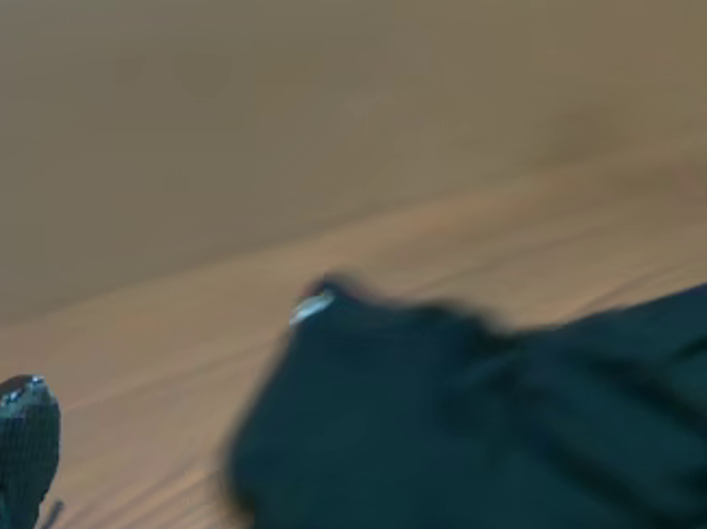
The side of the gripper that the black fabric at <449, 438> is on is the right.
